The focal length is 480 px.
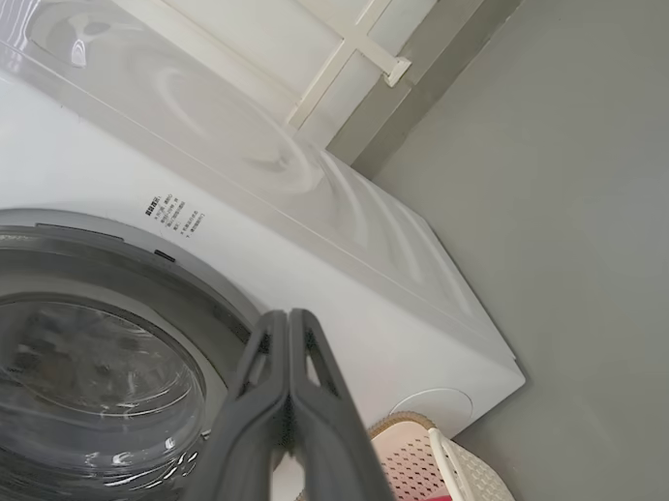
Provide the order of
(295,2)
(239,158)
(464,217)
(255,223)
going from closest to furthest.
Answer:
(255,223) < (239,158) < (464,217) < (295,2)

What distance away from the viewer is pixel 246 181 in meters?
0.449

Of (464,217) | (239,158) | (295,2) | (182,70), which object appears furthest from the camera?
(295,2)

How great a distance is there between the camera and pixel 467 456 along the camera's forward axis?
474 millimetres

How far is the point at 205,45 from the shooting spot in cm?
105.2

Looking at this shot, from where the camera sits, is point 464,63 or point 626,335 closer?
point 626,335

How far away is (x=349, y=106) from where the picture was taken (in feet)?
3.886

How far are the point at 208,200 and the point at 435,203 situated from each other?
1.962 feet

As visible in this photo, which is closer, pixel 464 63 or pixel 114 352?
pixel 114 352

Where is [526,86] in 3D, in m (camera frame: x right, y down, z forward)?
(0.328, -0.285, 0.867)

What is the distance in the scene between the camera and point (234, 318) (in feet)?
1.326

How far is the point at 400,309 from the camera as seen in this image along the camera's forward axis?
0.474 m

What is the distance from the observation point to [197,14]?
3.329 ft

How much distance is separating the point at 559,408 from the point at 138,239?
0.467 metres

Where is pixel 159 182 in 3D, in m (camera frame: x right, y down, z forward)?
(-0.144, -0.056, 0.373)

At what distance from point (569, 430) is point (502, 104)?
0.587 m

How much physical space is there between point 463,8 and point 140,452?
1046 mm

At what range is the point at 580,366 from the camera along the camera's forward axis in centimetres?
54.5

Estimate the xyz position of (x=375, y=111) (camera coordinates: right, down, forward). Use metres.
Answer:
(0.090, -0.323, 1.124)

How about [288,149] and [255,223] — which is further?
[288,149]

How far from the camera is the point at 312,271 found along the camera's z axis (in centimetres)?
43.6

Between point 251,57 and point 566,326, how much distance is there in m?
0.866

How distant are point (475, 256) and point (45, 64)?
623 millimetres
